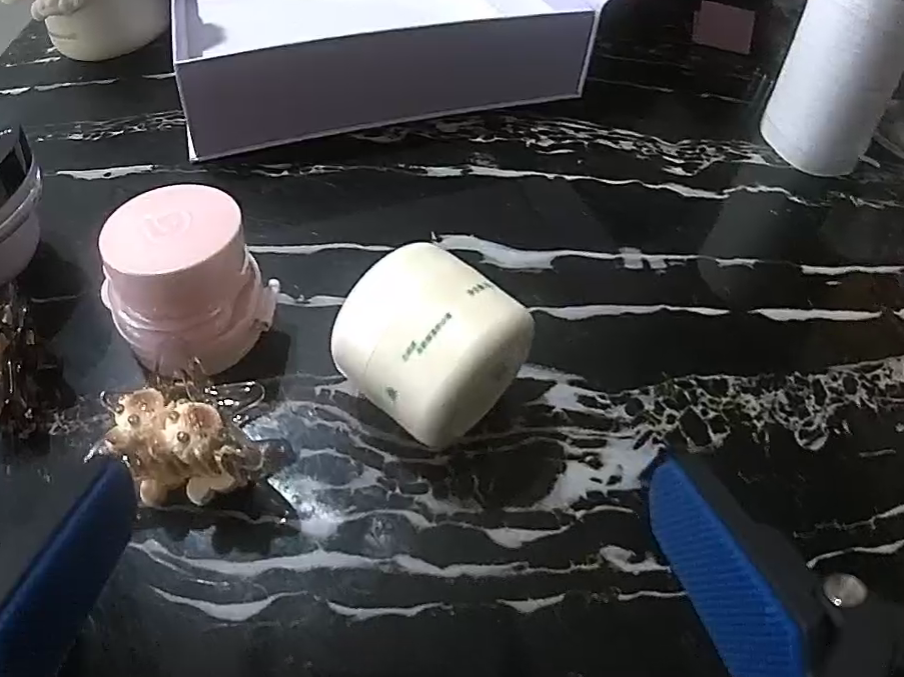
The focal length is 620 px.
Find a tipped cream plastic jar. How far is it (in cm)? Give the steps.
Location: (433, 343)
Edges: (377, 409), (480, 272)
Span in the image = √((480 − 377)² + (409 − 272)²) = 171 px
Real span ≈ 5.2 cm
Distance = focal length × real span ÷ span in the image = 620 × 5.2 ÷ 171 = 18.9 cm
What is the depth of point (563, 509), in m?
0.19
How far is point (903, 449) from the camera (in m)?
0.19
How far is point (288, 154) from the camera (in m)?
0.31
